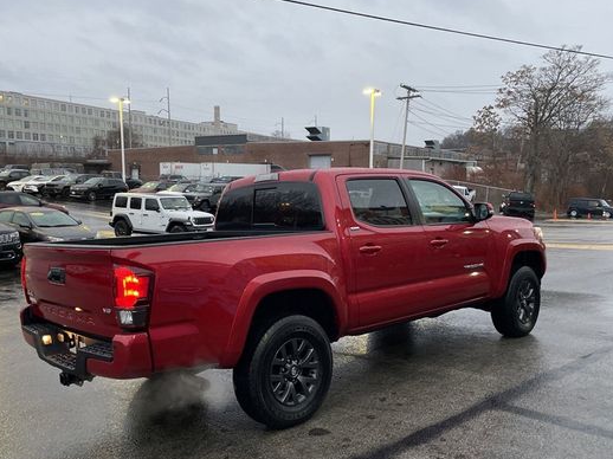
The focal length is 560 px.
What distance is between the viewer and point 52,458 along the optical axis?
3.69 metres

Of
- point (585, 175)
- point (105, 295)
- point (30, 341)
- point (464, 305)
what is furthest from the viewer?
point (585, 175)

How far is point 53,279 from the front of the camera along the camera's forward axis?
4.02 metres

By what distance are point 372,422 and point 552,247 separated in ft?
52.0

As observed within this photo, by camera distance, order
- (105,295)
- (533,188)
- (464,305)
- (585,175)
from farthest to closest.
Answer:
1. (585,175)
2. (533,188)
3. (464,305)
4. (105,295)

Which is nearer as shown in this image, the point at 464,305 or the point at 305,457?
the point at 305,457

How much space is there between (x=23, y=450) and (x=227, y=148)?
69661 mm

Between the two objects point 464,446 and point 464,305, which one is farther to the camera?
point 464,305

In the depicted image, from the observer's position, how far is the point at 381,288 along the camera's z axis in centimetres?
491

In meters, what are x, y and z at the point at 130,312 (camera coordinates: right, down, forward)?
(-1.10, 0.52, 3.44)

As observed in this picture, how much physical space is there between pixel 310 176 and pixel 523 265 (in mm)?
3397

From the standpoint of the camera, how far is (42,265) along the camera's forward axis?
4215 millimetres

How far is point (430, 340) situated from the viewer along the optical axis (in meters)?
6.75

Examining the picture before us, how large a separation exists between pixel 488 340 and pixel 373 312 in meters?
2.57

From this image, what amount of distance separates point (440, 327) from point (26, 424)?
5.07 metres

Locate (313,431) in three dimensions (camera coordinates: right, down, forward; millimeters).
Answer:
(48, 1506, 4134)

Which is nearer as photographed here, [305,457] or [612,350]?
[305,457]

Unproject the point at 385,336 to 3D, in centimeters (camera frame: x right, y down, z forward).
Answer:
(97, 132, 689)

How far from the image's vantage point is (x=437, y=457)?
12.1ft

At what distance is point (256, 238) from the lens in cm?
409

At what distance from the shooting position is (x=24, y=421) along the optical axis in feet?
14.1

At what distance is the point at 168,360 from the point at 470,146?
5867 cm

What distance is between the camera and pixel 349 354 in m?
6.18
